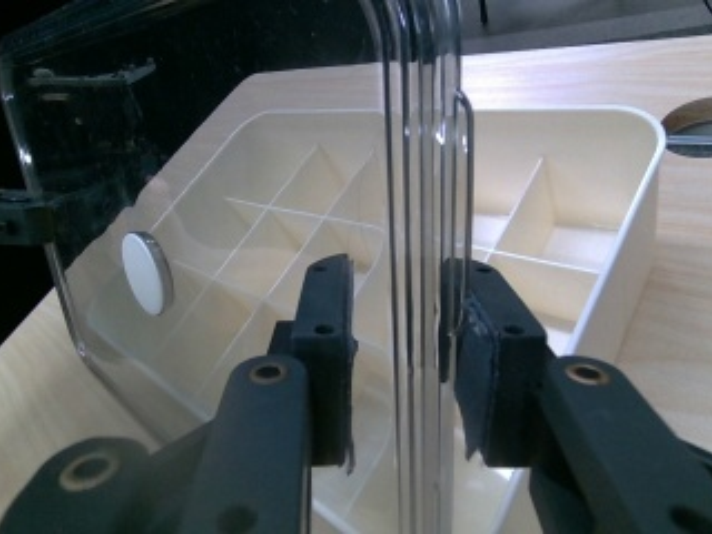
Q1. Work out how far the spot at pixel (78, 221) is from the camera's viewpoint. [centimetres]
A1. It's about 28.0 centimetres away.

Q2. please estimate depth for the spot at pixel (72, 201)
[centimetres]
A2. Close to 27.5 centimetres.

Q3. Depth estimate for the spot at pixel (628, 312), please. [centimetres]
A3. I'd estimate 21.5 centimetres.

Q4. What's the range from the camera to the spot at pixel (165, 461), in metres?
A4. Around 0.060 metres.

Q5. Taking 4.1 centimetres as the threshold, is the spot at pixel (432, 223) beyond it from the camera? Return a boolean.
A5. true

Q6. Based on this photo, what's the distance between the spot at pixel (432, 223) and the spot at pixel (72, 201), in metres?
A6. Best guess: 0.264 metres.

